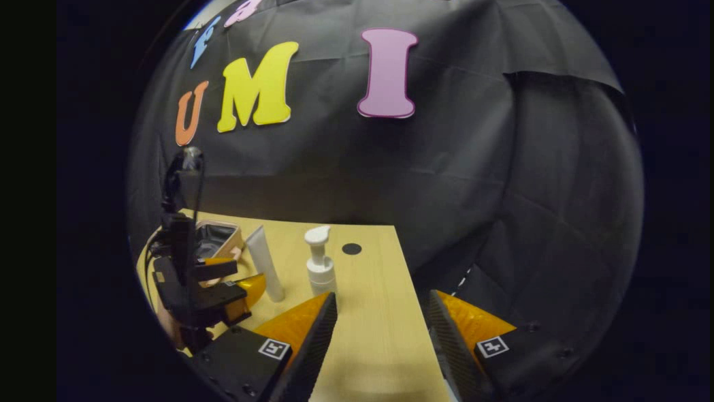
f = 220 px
Query: What's the range from the camera to the spot at (352,77)? Report lengths in centimeters.
Result: About 58 cm.
Query: I need to know which is nearer the camera, the spot at (359,370) or the spot at (329,72).
Result: The spot at (359,370).
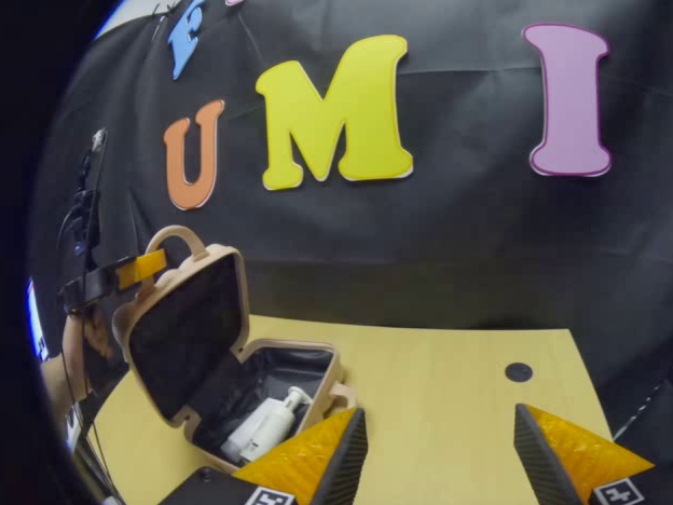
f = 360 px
Query: What's the range from the camera to the spot at (329,97)? Report lengths in centimeters.
Result: About 68 cm.
Query: I need to know which is nearer the camera, the spot at (331,287) or the spot at (452,275).
Result: The spot at (452,275).
